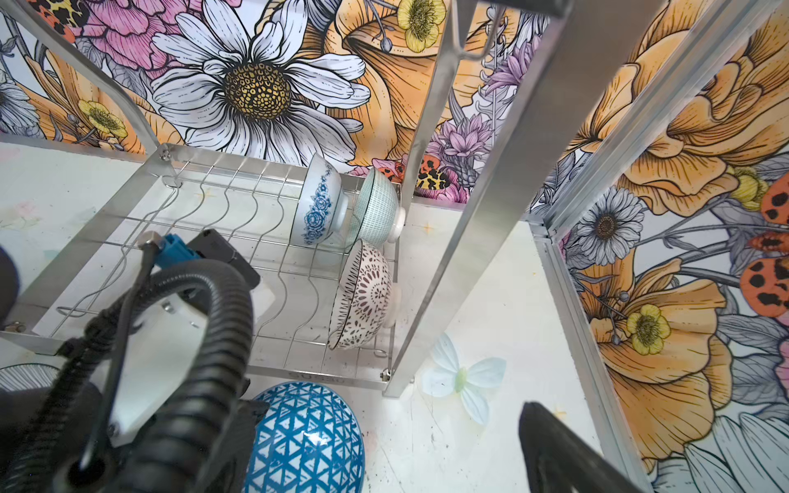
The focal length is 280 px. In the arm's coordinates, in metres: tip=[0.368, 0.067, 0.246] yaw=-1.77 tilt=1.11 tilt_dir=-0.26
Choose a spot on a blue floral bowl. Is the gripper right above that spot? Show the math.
Blue floral bowl: pixel (317, 204)
Going straight down, the gripper lands at: (358, 454)
Offset right in the picture ≈ -0.061 m
Offset up in the picture ≈ 0.226 m
Picture right, in the arm's axes = (cos(yaw), sin(yaw)) = (cos(-1.77), sin(-1.77)) = (-0.198, -0.980)
Picture up, in the arm's axes = (-sin(yaw), cos(yaw)) = (0.980, -0.198)
Move = offset right × picture right + offset up × picture up = -0.061 × (-0.198, -0.980) + 0.226 × (0.980, -0.198) = (0.234, 0.015) m
Target = tip + move = (0.368, 0.067) + (0.234, 0.015) = (0.602, 0.082) m
Distance to move = √(0.234² + 0.015²) = 0.234 m
Lined up (within 0.02 m)? 0.234 ≥ 0.02, so no
